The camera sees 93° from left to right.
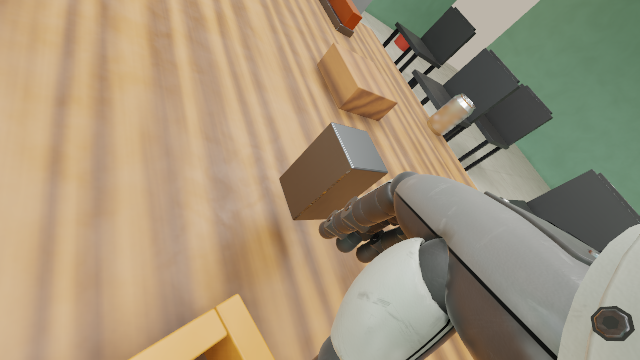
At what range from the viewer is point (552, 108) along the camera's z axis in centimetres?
602.5

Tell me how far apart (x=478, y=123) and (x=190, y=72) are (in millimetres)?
2945

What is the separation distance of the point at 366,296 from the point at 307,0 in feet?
3.153

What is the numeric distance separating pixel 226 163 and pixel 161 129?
74 mm

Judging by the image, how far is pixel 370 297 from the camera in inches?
2.98

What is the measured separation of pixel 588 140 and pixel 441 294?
739.7 centimetres

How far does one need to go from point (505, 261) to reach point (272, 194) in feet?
1.050

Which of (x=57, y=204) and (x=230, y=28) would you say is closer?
(x=57, y=204)

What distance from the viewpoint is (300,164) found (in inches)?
11.54

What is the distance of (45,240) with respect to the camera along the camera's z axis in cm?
21.1

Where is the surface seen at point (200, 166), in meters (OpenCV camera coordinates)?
(-0.126, -0.014, 0.325)

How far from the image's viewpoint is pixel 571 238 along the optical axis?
6.3 centimetres

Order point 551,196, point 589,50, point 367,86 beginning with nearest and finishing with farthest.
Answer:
point 367,86
point 551,196
point 589,50

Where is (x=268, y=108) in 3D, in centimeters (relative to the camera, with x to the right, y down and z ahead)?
(-7.7, -10.7, 45.9)

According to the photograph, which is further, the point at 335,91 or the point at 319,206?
the point at 335,91

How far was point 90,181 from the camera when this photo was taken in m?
0.250

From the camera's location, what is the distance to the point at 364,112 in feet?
2.097

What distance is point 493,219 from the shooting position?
2.72 inches

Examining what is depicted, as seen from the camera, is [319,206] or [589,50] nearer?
[319,206]

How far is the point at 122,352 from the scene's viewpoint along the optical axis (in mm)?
203

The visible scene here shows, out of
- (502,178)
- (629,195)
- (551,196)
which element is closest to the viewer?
(551,196)

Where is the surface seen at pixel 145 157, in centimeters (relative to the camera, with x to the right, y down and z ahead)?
(-16.5, -2.1, 29.2)
